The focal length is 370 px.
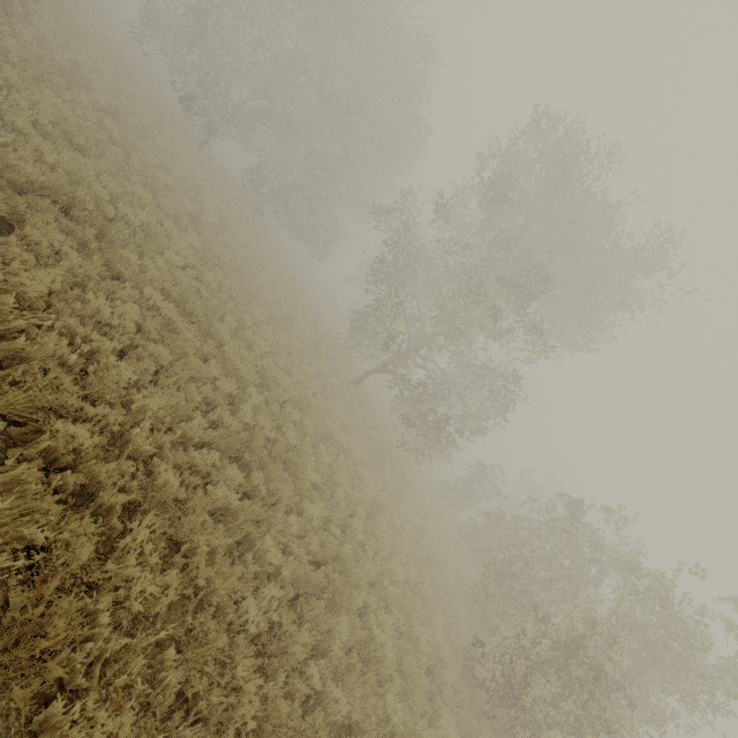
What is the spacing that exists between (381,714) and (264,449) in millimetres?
5211

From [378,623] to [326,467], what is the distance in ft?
13.5

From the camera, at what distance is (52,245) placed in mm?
6742

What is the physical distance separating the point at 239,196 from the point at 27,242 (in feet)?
81.9

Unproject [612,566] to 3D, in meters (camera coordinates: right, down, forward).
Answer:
(9.60, 7.79, 14.53)

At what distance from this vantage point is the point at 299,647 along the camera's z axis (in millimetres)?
5129

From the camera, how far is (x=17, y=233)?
5883 mm

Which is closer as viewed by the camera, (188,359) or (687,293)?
(188,359)

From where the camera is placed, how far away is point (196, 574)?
4.93 meters

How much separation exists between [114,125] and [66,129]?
4869mm

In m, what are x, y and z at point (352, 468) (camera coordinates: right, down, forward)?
(-0.57, 3.39, 12.54)

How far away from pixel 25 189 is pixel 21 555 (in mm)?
7084

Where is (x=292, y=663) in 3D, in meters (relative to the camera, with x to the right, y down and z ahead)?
(-1.07, 4.11, 5.15)

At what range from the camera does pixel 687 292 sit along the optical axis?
1652 centimetres

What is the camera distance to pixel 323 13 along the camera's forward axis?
1991 cm

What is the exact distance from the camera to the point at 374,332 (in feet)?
53.4

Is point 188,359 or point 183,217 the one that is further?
point 183,217

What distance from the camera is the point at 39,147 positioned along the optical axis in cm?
761

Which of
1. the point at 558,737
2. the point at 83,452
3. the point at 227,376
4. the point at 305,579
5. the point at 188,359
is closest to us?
the point at 83,452

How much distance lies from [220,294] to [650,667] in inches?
715

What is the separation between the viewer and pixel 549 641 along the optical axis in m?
9.97

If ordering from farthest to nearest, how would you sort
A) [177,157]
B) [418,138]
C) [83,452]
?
1. [418,138]
2. [177,157]
3. [83,452]

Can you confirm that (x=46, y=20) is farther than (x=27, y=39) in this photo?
Yes
